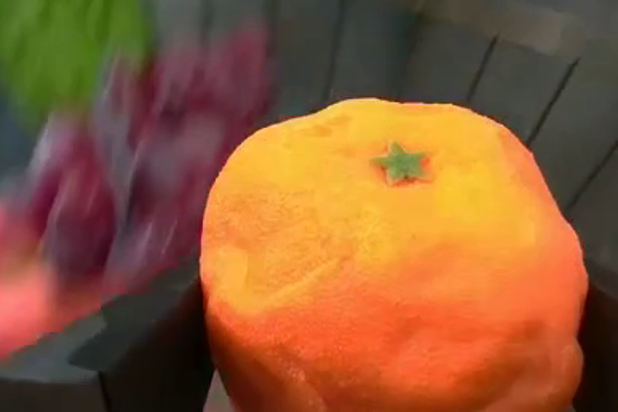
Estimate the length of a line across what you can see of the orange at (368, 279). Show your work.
True size: about 6.2 cm
Edge pixels: (202, 279), (586, 279)
Apparent size = 586 - 202 = 384 px
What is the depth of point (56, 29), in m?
0.171
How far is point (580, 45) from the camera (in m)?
0.371
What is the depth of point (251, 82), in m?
0.216
